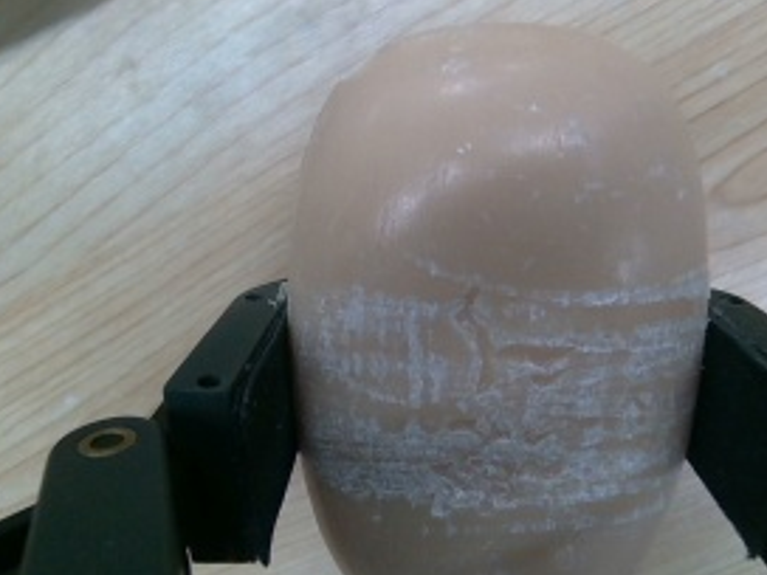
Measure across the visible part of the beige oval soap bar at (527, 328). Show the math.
True size: about 5.4 cm
Edge pixels: (291, 328), (703, 328)
Size in the image = 703 - 291 = 412 px
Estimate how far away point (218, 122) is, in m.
0.11
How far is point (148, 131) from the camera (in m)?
0.11
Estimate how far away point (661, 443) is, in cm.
8.0
